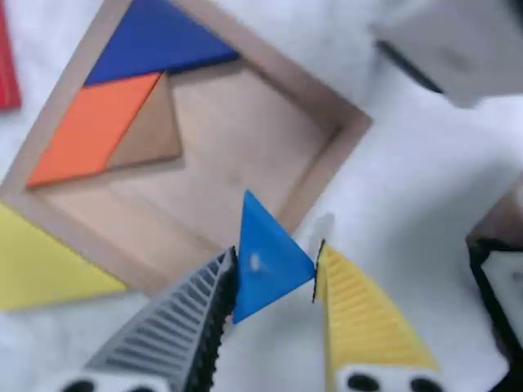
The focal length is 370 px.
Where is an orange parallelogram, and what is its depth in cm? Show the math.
Location: (89, 126)
Endpoints: (66, 112), (118, 145)
Size in the image = sqrt((118 - 66)^2 + (145 - 112)^2) = 62 px
True size: about 2.7 cm
Depth = focal length * true size / size in the image = 370 * 2.7 / 62 = 16.1 cm
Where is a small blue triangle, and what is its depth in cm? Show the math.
Location: (264, 244)
Endpoints: (237, 256), (313, 263)
Size in the image = sqrt((313 - 237)^2 + (263 - 256)^2) = 76 px
True size: about 2.6 cm
Depth = focal length * true size / size in the image = 370 * 2.6 / 76 = 12.7 cm
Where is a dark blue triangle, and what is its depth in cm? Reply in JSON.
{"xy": [155, 41], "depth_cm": 15.6}
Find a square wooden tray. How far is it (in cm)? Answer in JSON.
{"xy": [332, 155], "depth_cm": 16.1}
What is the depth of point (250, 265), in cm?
11.6
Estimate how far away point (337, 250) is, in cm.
17.3
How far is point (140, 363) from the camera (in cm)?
8.0
